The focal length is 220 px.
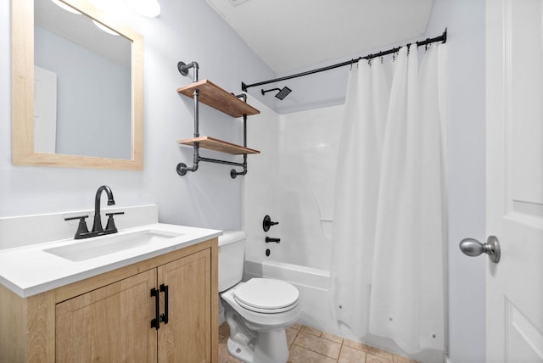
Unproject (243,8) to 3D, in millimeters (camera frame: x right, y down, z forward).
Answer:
(-212, -1327, 1710)

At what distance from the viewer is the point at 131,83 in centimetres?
117

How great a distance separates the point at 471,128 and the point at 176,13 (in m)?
1.76

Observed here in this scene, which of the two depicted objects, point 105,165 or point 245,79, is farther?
point 245,79

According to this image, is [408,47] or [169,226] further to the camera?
[408,47]

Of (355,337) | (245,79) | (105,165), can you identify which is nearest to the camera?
(105,165)

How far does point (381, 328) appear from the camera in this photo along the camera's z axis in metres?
1.45

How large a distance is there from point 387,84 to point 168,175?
5.37 ft

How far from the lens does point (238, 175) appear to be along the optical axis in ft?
6.50

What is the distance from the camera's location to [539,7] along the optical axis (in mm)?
436

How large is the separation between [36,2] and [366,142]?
1.79 meters

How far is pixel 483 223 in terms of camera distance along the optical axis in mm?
837

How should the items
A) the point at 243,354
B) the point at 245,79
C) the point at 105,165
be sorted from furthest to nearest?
the point at 245,79 → the point at 243,354 → the point at 105,165

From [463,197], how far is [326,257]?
4.92 ft

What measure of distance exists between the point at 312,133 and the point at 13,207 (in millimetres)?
2255

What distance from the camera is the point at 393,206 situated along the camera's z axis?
1.48 m

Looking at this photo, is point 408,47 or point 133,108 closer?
point 133,108

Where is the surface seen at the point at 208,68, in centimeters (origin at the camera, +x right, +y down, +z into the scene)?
(-48, -85, 167)

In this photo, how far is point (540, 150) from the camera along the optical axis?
43 centimetres

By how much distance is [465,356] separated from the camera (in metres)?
1.06

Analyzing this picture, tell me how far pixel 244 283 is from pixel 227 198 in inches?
26.6

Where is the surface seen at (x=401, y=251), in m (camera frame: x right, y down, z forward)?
(0.83, 0.44, 1.41)

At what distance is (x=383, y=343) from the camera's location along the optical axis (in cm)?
153
